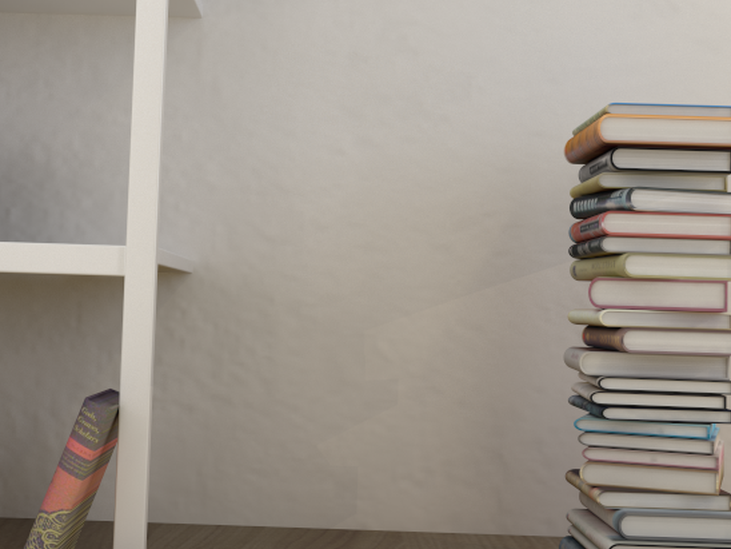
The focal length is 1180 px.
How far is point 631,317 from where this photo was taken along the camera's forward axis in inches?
67.2

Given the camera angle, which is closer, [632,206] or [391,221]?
[632,206]

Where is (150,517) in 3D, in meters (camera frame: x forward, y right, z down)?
(2.10, -0.38, 0.43)

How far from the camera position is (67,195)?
6.93 feet

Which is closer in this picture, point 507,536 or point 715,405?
point 715,405

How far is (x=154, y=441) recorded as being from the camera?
2104 mm

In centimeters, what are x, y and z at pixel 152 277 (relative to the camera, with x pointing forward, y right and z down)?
(166, -30, 0)

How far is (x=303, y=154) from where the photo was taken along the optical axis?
2.13 meters

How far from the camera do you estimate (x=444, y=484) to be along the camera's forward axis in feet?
6.95

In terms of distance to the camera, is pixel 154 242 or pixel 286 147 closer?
pixel 154 242

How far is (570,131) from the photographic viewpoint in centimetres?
214

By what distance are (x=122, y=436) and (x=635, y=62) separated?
114cm

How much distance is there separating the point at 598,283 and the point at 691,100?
60 centimetres

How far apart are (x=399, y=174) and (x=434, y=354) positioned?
329 mm

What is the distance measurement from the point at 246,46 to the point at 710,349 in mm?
981

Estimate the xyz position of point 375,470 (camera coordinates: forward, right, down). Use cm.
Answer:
(212, 2, 35)

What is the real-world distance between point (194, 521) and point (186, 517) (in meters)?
0.02

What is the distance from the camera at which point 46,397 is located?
2.10 m

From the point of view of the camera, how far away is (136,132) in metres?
1.66

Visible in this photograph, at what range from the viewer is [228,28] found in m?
2.13

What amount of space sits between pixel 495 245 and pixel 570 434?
360mm
